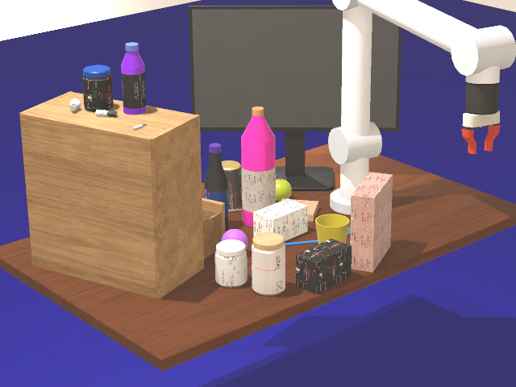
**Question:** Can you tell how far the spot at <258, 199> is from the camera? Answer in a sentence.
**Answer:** That's 3.29 m.

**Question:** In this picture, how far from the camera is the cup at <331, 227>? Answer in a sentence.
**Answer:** The camera is 3.09 m from the cup at <331, 227>.

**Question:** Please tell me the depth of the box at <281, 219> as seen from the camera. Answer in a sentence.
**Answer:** The box at <281, 219> sits about 3.20 m away.

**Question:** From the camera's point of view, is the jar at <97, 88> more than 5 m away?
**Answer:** no

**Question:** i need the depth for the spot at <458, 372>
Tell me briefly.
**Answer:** 3.98 m or so.

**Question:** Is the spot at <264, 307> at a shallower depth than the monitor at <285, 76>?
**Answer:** yes

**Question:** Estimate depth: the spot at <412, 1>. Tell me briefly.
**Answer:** About 3.03 m.

